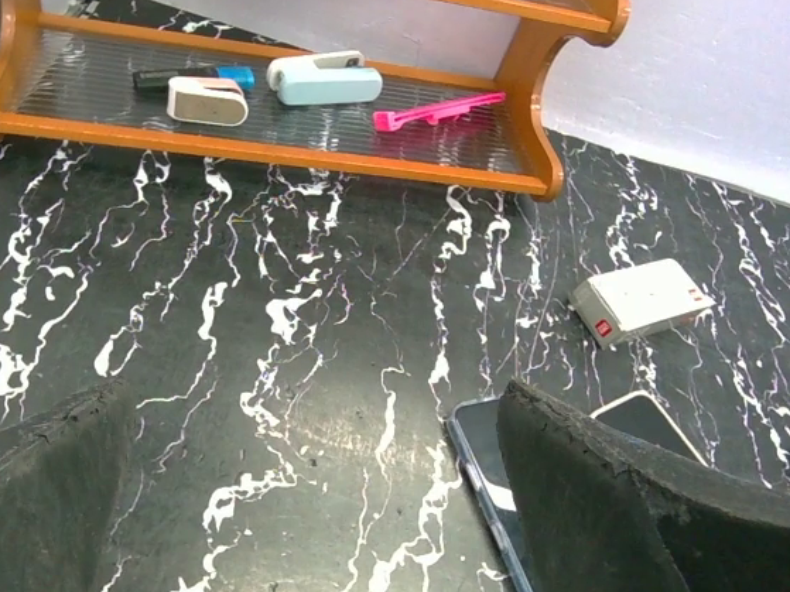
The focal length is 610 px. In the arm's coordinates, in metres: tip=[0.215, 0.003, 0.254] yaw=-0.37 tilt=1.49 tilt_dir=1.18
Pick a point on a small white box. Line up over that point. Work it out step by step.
Small white box: pixel (640, 301)
Where the gripper would land: (212, 591)
Gap right in the picture ≈ 0.327 m
Gap up in the picture ≈ 0.234 m
Picture right, in the arm's axes = (cos(yaw), sin(yaw)) = (cos(-0.37), sin(-0.37)) = (0.932, -0.362)
Picture up, in the arm's axes = (-sin(yaw), cos(yaw)) = (0.362, 0.932)
Move = gap right × picture right + gap up × picture up = 0.327 × (0.932, -0.362) + 0.234 × (0.362, 0.932) = (0.389, 0.100) m
New position = tip + move = (0.215, 0.003) + (0.389, 0.100) = (0.604, 0.103) m
Length of the move = √(0.389² + 0.100²) = 0.402 m
Already lined up (within 0.02 m)? 0.402 ≥ 0.02, so no
